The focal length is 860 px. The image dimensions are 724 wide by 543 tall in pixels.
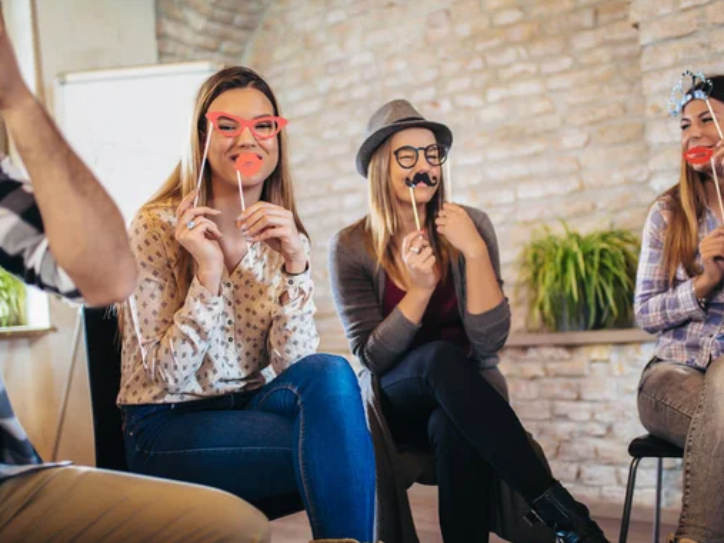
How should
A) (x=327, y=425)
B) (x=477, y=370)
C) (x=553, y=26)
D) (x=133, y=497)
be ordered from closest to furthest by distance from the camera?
(x=133, y=497) < (x=327, y=425) < (x=477, y=370) < (x=553, y=26)

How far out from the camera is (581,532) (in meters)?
1.74

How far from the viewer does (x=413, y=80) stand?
4.55m

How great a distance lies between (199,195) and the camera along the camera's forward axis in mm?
1780

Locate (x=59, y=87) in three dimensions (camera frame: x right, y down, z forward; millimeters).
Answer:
(-1368, -829, 3897)

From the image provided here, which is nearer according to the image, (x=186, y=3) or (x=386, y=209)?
(x=386, y=209)

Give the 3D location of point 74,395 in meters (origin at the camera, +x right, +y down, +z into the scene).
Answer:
(-1.36, 0.59, 4.09)

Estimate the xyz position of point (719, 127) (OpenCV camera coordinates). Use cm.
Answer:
(91, -37, 216)

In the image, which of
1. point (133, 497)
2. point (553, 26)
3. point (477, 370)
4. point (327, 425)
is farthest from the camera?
point (553, 26)

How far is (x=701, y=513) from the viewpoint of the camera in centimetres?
175

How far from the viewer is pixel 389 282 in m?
2.29

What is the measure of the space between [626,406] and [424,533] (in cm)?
92

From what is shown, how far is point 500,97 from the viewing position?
424 centimetres

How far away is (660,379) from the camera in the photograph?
81.1 inches

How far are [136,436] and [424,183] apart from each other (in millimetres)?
1067

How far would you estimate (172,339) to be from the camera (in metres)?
1.53

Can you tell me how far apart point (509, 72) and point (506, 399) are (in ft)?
8.28

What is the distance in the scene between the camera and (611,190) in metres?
3.90

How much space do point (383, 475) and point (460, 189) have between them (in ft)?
8.52

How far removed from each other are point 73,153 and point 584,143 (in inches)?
132

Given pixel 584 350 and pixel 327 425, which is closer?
pixel 327 425

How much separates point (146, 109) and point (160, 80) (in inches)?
5.9

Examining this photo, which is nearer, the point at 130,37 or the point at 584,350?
the point at 584,350
